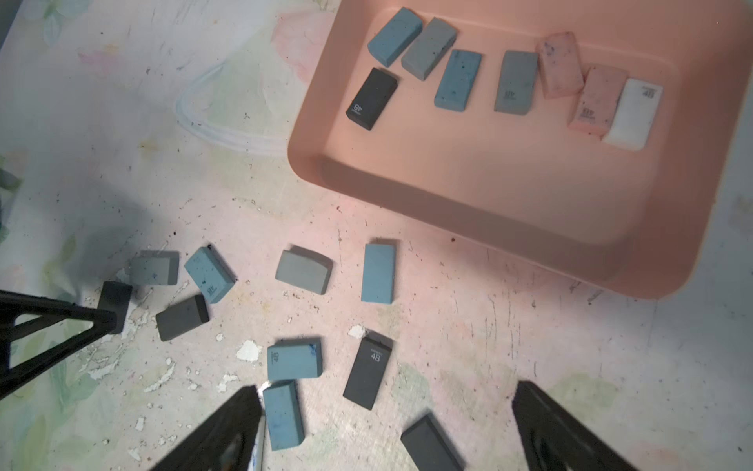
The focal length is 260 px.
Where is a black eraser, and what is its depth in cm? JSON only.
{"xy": [377, 89], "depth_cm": 23.1}
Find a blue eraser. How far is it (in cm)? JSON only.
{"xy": [393, 38], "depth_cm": 23.4}
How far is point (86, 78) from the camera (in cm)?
31.1
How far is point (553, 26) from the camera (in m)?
0.214
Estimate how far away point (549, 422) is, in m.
0.075
